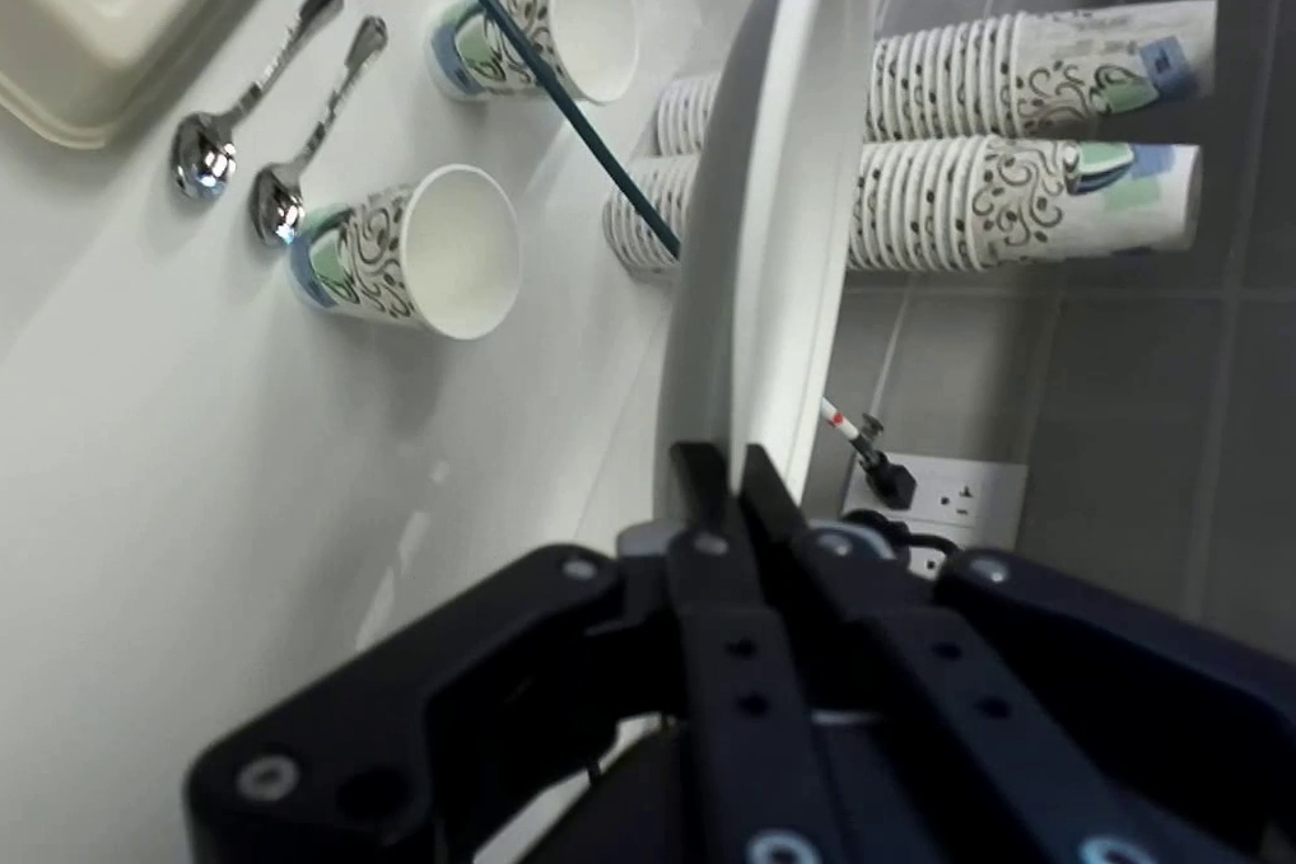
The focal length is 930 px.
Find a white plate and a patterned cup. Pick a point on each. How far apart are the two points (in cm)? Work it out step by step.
White plate: pixel (732, 276), depth ≈ 16.3 cm
Patterned cup: pixel (404, 261), depth ≈ 44.2 cm
Difference in the image plane ≈ 11.0 cm
Depth difference = 44.2 - 16.3 = 27.9 cm
Total distance = √(difference in the image plane² + depth difference²) = √(11.0² + 27.9²) = 30.0 cm
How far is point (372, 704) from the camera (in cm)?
9.5
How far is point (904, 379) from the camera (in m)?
0.701
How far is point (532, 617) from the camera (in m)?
0.109
